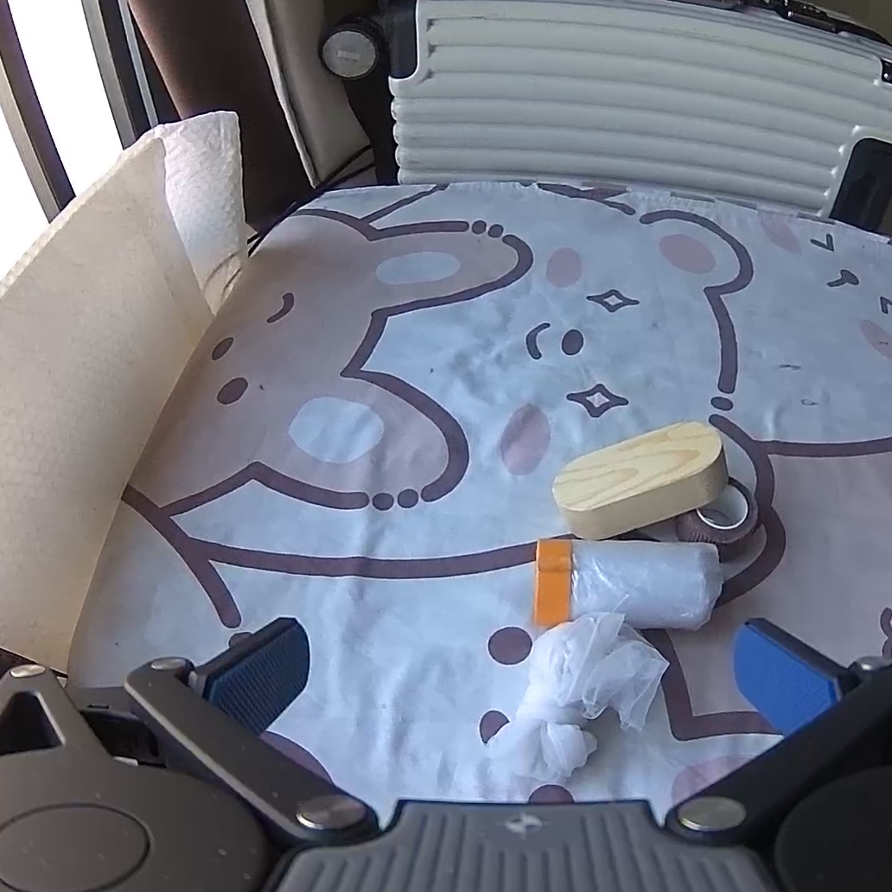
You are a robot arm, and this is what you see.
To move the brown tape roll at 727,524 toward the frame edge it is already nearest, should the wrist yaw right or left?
Left
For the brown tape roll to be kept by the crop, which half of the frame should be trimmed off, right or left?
Left
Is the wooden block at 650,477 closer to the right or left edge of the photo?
Right
